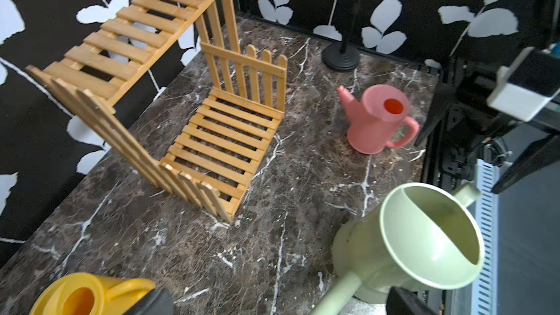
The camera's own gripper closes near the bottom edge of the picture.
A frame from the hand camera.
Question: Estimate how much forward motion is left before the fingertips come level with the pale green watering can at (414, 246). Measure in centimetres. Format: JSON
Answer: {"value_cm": 11.8}

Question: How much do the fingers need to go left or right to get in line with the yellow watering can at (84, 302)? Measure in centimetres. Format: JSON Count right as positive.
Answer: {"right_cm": -27.9}

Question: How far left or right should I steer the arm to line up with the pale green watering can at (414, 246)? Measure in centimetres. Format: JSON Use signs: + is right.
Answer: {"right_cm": 14.6}

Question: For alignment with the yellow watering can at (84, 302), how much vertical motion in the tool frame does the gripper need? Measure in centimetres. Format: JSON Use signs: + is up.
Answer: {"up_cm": -21.8}

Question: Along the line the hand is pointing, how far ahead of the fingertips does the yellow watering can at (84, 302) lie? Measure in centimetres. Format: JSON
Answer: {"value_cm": 14.6}

